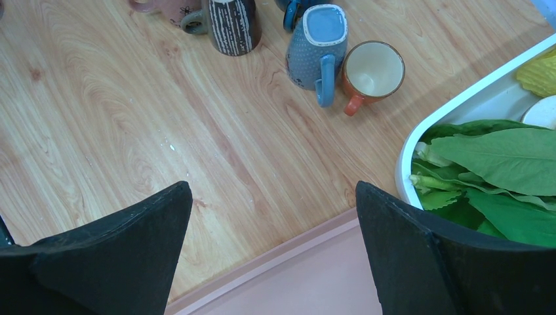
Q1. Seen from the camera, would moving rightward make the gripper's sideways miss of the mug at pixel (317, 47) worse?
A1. no

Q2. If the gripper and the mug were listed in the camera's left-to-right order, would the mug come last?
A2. yes

